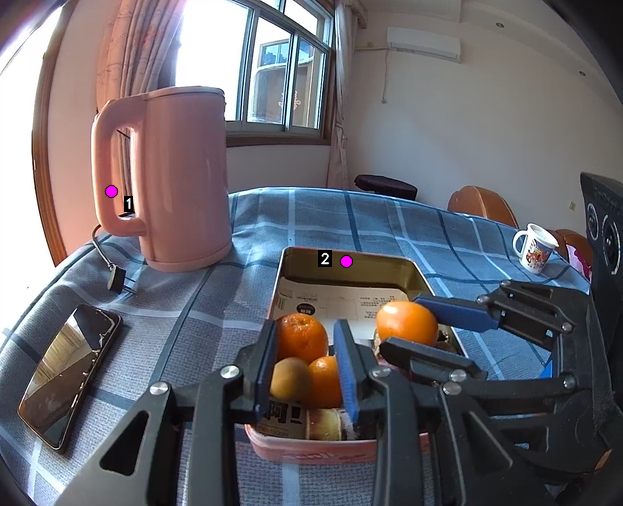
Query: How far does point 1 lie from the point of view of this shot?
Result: About 7.3 inches
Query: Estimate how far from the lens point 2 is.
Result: About 10.4 inches
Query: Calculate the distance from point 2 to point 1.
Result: About 11.0 inches
